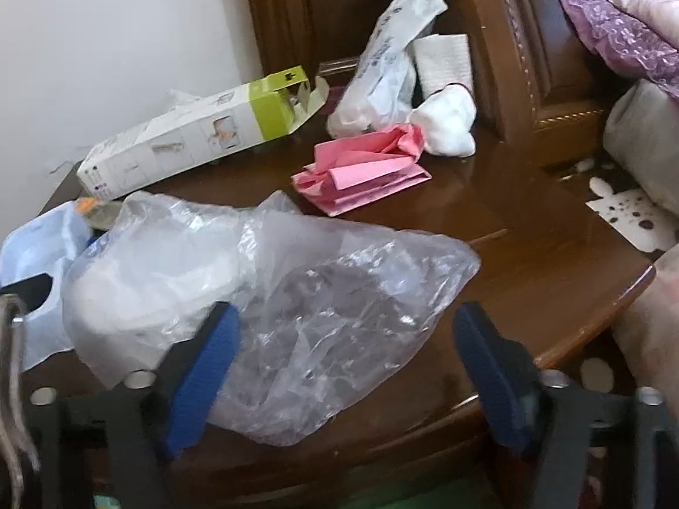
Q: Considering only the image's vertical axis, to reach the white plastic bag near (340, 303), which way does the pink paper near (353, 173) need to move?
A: down
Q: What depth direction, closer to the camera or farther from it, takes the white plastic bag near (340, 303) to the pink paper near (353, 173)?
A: farther
